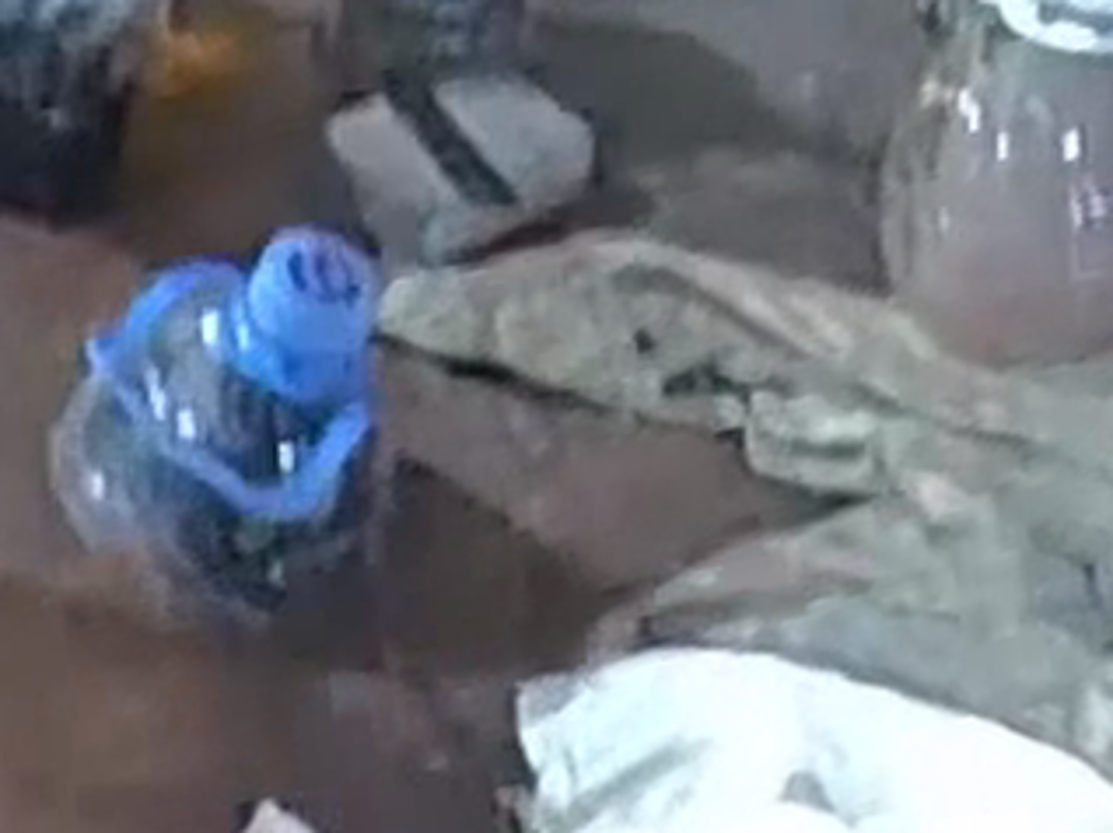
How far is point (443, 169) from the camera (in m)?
0.844
